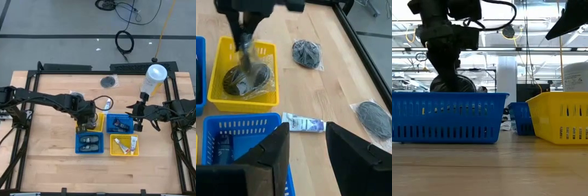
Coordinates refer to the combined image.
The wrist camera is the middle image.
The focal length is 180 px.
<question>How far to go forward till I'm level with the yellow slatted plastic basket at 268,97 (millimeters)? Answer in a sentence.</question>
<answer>Measured along the approach axis, the fingertips are short of the yellow slatted plastic basket at 268,97 by 209 millimeters.</answer>
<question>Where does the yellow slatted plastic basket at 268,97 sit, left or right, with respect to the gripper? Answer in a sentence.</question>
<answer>In the photo, the yellow slatted plastic basket at 268,97 is found to the left of the gripper.</answer>
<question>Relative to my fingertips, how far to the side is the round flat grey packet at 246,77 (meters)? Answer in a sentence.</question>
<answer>With respect to the gripper tips, the lateral displacement of the round flat grey packet at 246,77 is 0.090 meters to the left.</answer>
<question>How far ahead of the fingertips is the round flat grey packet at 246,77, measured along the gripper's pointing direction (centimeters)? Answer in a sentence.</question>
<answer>In the gripper's forward direction, the gap from the tips to the round flat grey packet at 246,77 measures 22.0 centimeters.</answer>
